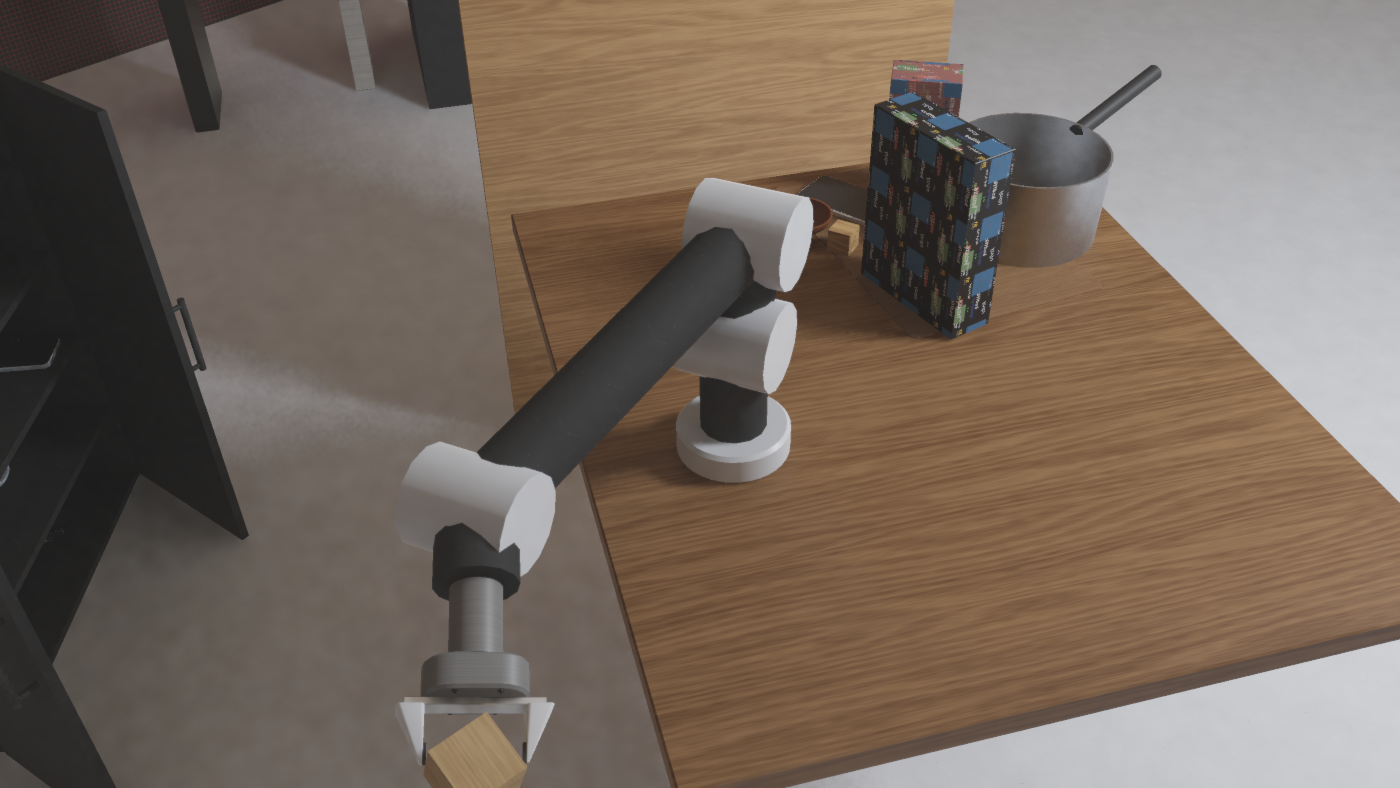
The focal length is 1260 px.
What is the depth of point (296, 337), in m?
2.62
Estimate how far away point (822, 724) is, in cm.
106.0
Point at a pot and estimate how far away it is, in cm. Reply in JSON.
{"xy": [1057, 161], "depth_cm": 168.9}
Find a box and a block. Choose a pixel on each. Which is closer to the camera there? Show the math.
Box: pixel (935, 212), depth ≈ 141.5 cm
Block: pixel (843, 237), depth ≈ 160.4 cm
Comparison: 141.5 < 160.4
Answer: box
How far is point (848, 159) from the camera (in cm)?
220.0
